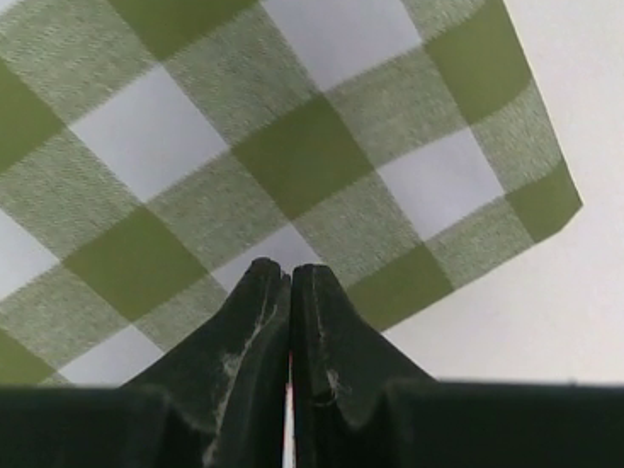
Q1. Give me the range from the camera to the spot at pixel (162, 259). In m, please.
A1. 0.160 m.

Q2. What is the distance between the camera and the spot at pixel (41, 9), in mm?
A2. 121 mm.

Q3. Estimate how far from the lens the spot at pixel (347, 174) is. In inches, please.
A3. 6.4 in.

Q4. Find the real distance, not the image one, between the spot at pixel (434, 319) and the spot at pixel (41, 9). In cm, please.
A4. 14.1 cm.

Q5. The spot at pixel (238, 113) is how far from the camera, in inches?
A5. 5.6 in.

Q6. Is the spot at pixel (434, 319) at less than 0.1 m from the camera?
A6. No.

